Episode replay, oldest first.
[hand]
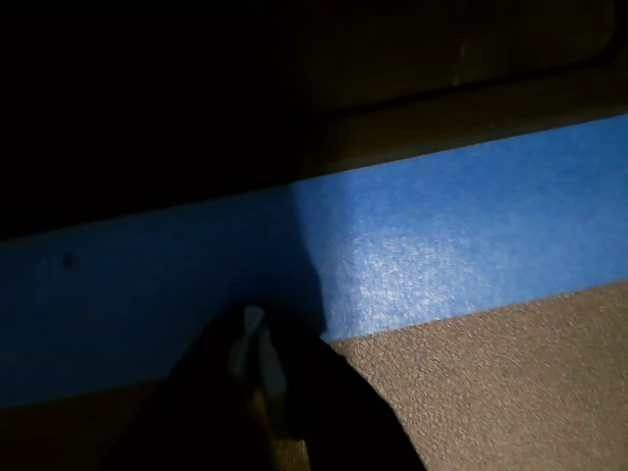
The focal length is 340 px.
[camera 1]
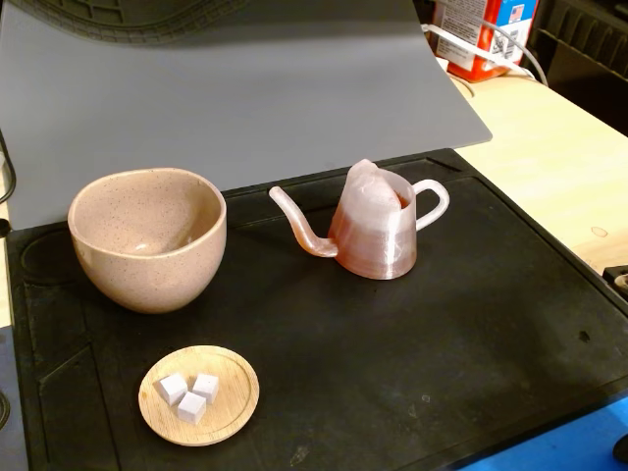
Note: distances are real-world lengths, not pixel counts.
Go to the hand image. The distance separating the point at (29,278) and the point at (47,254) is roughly 0.009 m.
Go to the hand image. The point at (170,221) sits 0.096 m from the camera.
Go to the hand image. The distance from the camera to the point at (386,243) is 0.098 m.
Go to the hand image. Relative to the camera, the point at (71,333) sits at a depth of 0.098 m.
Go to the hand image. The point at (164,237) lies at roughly 0.096 m from the camera.
